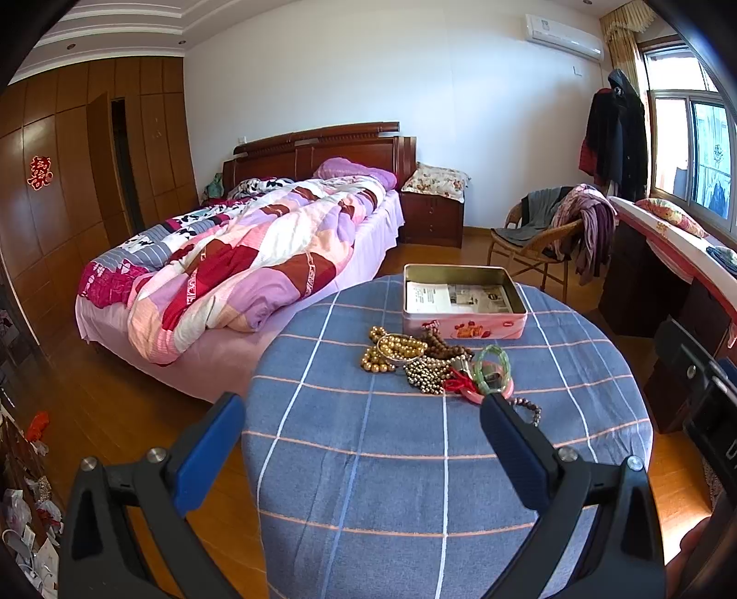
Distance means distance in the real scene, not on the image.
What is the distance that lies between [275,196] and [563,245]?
1.578 meters

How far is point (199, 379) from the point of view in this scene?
825 mm

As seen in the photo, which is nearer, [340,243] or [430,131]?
[340,243]

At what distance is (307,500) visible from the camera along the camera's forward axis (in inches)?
8.66

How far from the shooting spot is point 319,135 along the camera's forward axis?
2.209 m

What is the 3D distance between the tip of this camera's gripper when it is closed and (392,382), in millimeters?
235

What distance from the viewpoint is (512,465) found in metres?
0.073

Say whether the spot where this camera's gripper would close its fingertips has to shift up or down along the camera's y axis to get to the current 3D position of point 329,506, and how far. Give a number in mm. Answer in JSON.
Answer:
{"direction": "down", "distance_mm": 142}

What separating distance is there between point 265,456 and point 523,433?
0.267 metres

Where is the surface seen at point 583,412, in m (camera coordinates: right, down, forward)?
(0.285, 0.125, 0.259)

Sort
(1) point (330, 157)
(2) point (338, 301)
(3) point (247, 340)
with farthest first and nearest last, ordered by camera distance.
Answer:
(1) point (330, 157), (3) point (247, 340), (2) point (338, 301)

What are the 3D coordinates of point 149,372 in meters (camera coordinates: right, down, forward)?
(-0.955, 0.268, 1.001)

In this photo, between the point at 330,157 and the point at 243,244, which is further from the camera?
the point at 330,157

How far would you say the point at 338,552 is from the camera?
17.5cm

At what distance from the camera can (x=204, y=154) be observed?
8.782 feet

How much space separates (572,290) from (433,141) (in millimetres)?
1668

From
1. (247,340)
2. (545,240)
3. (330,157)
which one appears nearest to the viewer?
(247,340)

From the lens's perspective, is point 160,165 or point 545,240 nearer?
point 545,240

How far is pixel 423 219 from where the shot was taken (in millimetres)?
2157

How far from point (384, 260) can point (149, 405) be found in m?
1.795

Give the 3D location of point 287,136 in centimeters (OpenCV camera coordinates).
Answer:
(-70.2, -172.9, 229.1)

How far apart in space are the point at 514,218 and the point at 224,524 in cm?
200.3

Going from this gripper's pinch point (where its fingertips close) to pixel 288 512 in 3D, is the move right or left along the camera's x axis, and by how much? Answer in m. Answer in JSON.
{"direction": "left", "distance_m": 0.066}

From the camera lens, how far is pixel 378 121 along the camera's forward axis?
209.9cm

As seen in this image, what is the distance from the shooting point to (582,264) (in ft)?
3.139

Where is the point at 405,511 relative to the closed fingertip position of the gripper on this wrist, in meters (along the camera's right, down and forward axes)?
(0.042, 0.144, 0.077)

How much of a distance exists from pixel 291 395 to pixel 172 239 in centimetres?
121.0
